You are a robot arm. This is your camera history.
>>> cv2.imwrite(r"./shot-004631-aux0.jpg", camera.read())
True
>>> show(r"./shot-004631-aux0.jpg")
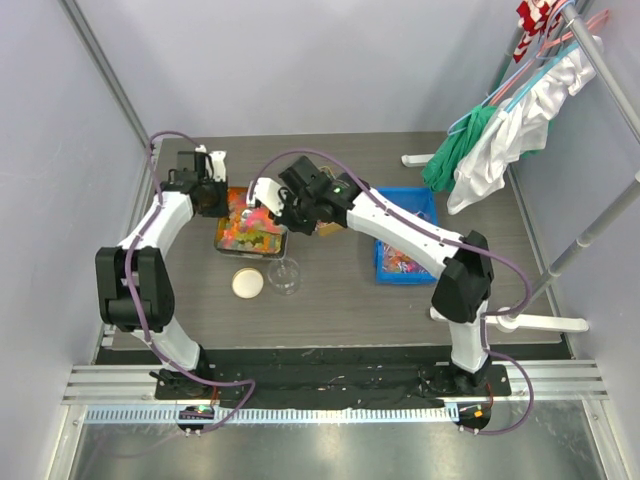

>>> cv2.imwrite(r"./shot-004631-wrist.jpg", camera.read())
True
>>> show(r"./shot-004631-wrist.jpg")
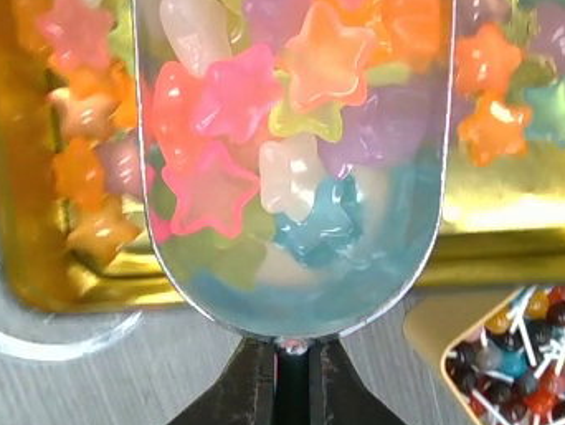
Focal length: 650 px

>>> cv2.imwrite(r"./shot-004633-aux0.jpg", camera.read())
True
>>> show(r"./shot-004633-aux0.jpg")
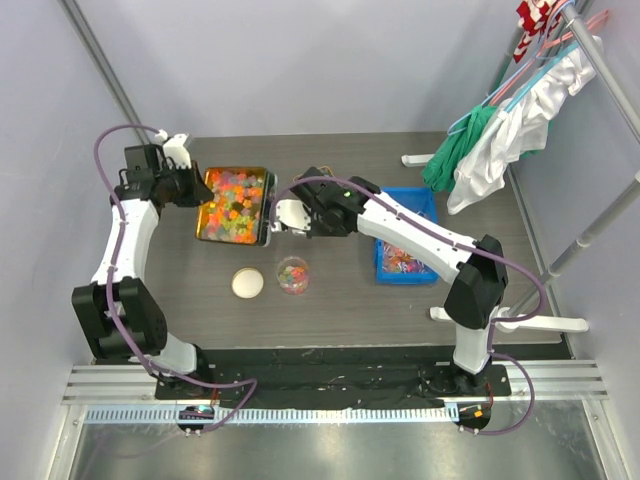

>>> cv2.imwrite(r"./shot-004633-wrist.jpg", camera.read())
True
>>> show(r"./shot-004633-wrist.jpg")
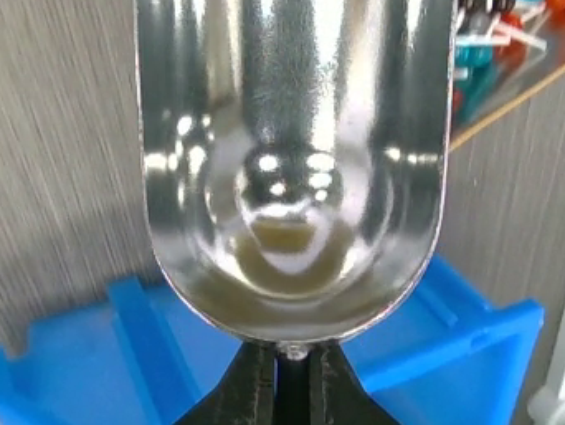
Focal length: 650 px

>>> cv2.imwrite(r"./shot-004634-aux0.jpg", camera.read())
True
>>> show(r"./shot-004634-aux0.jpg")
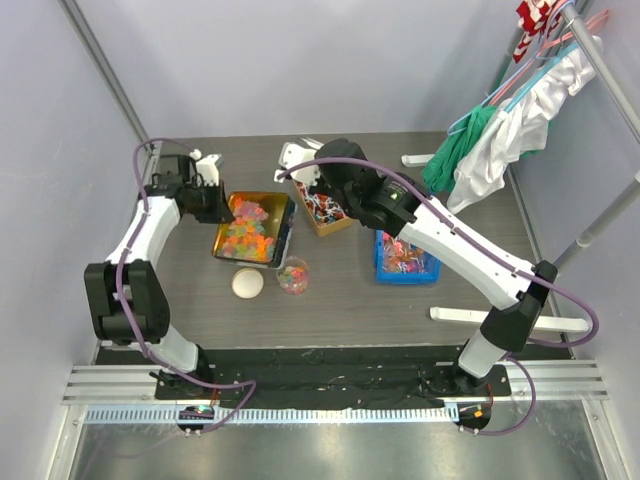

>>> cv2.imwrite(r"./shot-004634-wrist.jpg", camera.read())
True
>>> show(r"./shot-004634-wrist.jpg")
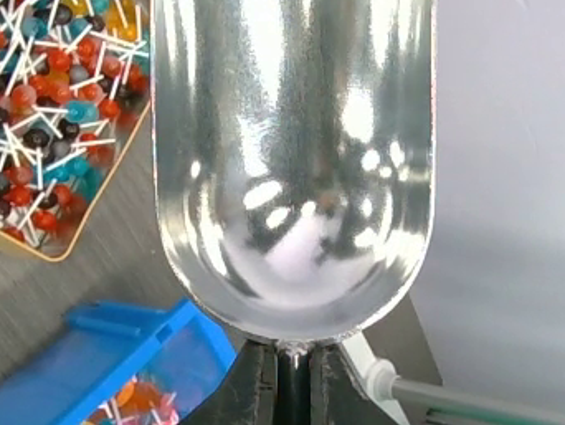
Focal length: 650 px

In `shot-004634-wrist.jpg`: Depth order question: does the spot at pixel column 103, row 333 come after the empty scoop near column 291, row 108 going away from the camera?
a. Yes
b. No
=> a
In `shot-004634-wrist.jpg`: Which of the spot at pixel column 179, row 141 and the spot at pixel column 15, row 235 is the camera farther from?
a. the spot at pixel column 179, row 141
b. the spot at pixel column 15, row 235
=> b
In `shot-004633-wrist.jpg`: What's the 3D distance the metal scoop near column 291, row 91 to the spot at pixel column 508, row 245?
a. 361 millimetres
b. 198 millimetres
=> a
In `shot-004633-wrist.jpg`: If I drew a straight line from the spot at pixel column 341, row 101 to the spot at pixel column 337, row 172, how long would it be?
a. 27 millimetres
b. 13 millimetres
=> b
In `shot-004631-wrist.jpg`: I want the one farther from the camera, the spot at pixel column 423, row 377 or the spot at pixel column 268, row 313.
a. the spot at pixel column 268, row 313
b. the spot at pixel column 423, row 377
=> b
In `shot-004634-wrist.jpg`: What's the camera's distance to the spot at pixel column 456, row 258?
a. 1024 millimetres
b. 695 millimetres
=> b
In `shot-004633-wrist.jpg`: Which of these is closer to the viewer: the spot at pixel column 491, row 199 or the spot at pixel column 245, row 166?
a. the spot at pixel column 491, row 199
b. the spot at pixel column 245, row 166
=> b
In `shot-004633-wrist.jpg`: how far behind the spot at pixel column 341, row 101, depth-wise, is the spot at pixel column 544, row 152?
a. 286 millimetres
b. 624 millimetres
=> a
